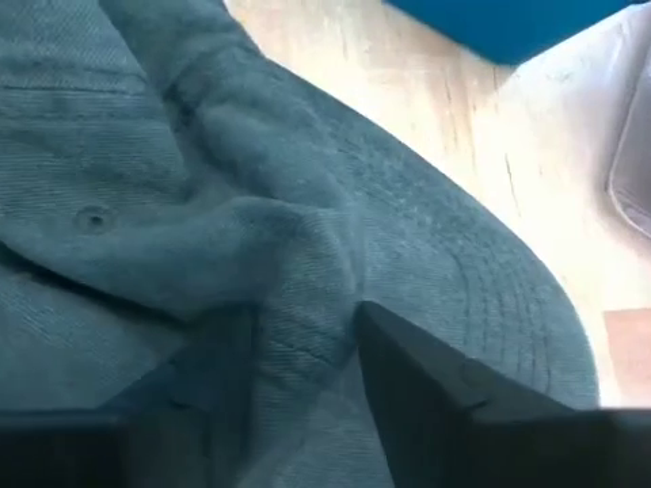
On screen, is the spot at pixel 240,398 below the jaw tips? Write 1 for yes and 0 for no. 1
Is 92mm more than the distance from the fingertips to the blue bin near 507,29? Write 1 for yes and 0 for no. 0
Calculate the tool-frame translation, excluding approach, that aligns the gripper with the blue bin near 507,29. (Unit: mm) Right 75mm / up 74mm
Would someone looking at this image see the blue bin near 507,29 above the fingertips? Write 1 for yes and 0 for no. 1
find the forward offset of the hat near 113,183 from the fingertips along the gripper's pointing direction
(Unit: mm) Around 16mm
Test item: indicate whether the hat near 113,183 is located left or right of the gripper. Left
